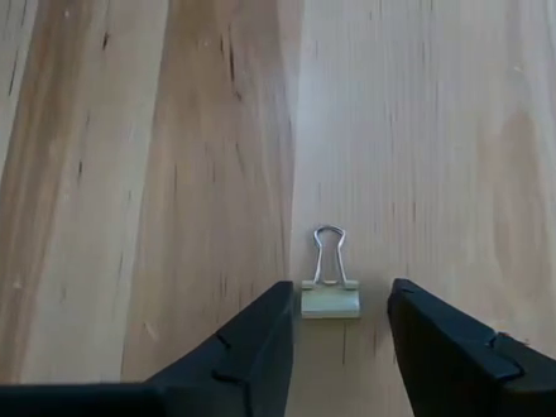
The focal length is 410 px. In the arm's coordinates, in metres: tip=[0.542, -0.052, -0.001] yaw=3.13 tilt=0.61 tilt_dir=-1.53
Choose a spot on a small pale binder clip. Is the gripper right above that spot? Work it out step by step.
Small pale binder clip: pixel (330, 298)
Spot straight below the gripper: (349, 299)
Gap right in the picture: about -0.005 m
Gap up in the picture: about 0.000 m
Picture right, in the arm's axes = (cos(yaw), sin(yaw)) = (cos(3.13), sin(3.13)) = (-1.000, 0.012)
Picture up, in the arm's axes = (-sin(yaw), cos(yaw)) = (-0.012, -1.000)
Move = gap right * picture right + gap up * picture up = -0.005 * (-1.000, 0.012) + 0.000 * (-0.012, -1.000) = (0.005, 0.000) m
Goal = tip + move = (0.542, -0.052) + (0.005, 0.000) = (0.547, -0.052) m
Length of the move = sqrt(0.005^2 + 0.000^2) = 0.005 m
Lined up (within 0.02 m)? 0.005 < 0.02, so yes
